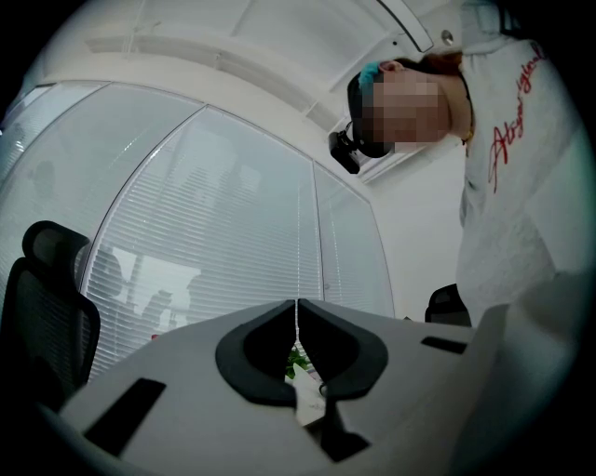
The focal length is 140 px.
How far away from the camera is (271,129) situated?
111.6cm

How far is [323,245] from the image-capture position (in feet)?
3.11

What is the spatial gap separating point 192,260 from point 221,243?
142mm

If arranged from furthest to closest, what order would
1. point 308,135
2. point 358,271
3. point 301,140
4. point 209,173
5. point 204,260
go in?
point 308,135 > point 301,140 > point 358,271 > point 209,173 > point 204,260

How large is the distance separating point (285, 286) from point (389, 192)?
1.99 metres

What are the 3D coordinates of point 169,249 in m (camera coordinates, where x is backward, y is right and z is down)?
(-0.429, -0.488, 0.053)

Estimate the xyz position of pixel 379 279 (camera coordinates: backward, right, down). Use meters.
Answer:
(-1.275, 0.838, 0.445)

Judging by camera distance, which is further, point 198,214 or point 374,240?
point 374,240

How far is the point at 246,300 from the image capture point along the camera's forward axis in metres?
0.54

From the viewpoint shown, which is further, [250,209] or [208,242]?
[250,209]

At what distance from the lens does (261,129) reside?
1020 mm

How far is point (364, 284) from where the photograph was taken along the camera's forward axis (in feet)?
3.56

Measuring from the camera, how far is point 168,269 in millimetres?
404

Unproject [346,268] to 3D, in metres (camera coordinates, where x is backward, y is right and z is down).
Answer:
(-1.017, 0.378, 0.247)

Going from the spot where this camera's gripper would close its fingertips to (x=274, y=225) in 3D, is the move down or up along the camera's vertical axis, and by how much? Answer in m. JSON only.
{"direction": "up", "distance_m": 0.112}

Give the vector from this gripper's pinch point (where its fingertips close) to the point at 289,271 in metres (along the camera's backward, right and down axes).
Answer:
(-0.613, -0.050, 0.137)

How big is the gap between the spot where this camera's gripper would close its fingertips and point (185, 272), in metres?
0.55

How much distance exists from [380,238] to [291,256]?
1.41 meters

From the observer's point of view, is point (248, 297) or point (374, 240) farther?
point (374, 240)

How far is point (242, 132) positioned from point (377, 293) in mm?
1815

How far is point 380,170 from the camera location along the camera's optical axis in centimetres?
175.7

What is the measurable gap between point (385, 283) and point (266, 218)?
1391 mm

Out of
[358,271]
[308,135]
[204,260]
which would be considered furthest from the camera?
[308,135]

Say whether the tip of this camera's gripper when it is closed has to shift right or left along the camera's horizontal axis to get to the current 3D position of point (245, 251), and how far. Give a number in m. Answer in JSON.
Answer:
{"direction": "left", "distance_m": 0.246}

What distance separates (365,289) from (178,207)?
4.466 ft

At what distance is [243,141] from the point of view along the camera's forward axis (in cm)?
86.5

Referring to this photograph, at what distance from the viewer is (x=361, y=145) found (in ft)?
0.76
